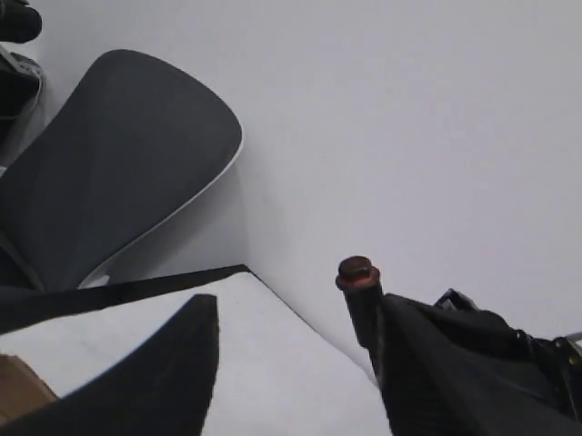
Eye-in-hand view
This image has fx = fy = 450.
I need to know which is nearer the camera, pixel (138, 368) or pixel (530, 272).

pixel (138, 368)

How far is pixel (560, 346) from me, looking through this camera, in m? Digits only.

0.225

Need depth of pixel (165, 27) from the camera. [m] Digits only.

0.961

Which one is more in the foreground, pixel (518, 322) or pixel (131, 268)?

pixel (518, 322)

